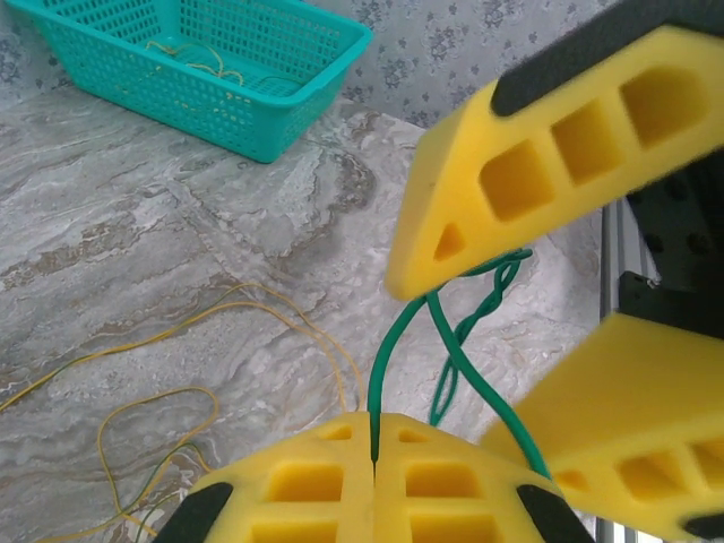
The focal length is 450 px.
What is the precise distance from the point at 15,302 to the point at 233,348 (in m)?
0.178

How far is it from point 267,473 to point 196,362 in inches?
12.27

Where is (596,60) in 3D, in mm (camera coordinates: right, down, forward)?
(33, -31, 64)

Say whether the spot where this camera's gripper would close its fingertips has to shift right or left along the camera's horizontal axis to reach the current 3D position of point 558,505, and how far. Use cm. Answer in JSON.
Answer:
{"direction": "right", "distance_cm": 2.4}

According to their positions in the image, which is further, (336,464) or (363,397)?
(363,397)

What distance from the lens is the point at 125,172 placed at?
1.555 feet

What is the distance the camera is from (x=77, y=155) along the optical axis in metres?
0.477

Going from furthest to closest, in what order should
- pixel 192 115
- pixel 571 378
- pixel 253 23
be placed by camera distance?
1. pixel 253 23
2. pixel 192 115
3. pixel 571 378

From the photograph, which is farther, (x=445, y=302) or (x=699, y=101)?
(x=445, y=302)

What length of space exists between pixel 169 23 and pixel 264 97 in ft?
1.208

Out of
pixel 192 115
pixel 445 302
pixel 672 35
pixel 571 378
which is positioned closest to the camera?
pixel 672 35

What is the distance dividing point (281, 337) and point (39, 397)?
17.7cm

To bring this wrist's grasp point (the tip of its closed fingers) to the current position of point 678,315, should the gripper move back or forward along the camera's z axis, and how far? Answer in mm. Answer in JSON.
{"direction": "forward", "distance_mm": 19}

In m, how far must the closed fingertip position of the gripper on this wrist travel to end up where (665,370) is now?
0.064

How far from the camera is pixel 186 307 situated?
38.2cm

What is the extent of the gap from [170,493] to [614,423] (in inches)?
11.55

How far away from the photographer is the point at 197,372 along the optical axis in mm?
346

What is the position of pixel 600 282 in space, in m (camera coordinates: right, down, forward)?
(0.270, 0.012, 0.512)

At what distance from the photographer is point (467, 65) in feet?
2.110

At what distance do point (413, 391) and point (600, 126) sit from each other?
0.329m

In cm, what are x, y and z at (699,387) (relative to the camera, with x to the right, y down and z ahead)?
(6.4, 2.2, 8.5)

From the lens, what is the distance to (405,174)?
57.3 centimetres

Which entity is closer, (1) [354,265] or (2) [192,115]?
(1) [354,265]

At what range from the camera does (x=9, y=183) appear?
43.3 cm

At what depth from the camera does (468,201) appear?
7.3 cm

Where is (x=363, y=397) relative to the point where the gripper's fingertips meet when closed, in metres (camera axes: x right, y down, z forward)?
(-0.004, 0.067, 0.268)

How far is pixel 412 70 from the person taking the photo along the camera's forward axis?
2.228ft
